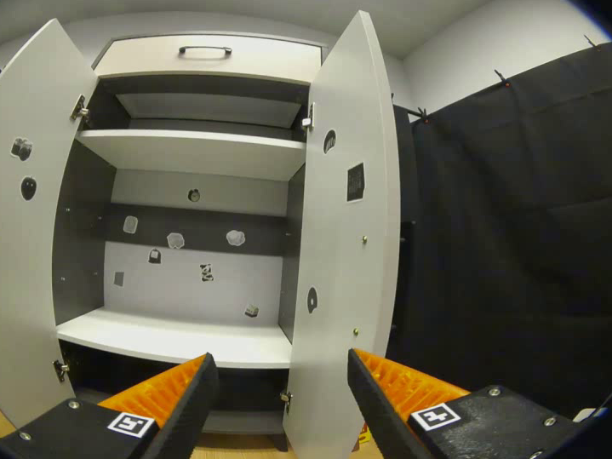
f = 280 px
The spot at (158, 262) and the spot at (189, 34): which one is nearer to the camera?
Options: the spot at (189, 34) | the spot at (158, 262)
the spot at (189, 34)
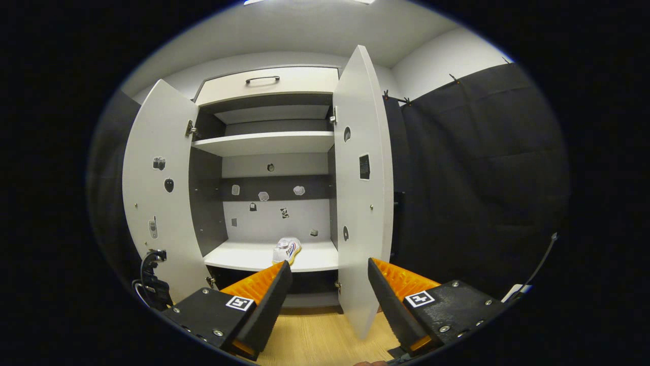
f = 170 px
The spot at (424, 144) and the spot at (453, 168): which one is nearer to the camera?
Options: the spot at (453, 168) | the spot at (424, 144)
the spot at (453, 168)
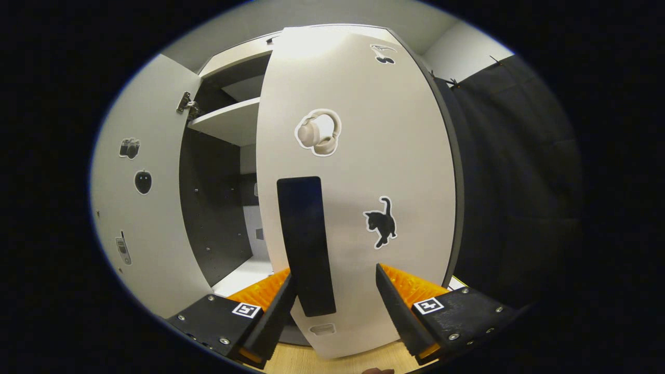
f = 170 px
The spot at (468, 248) and the spot at (415, 266): which one is nearer to the camera?
Options: the spot at (415, 266) | the spot at (468, 248)
the spot at (415, 266)
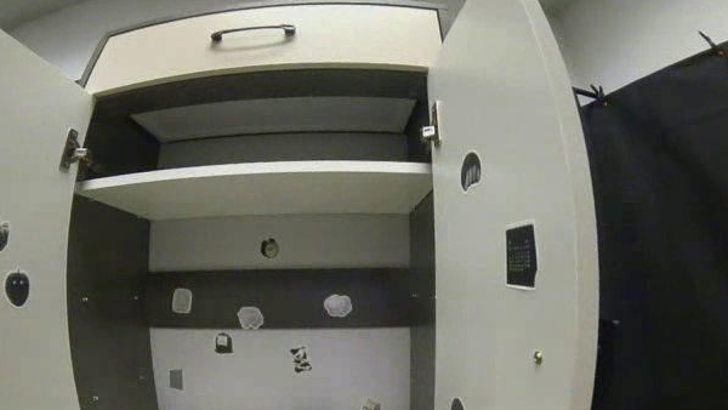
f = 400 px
The spot at (49, 262) and the spot at (183, 374): which one is nearer to the camera?
Options: the spot at (183, 374) | the spot at (49, 262)
the spot at (49, 262)
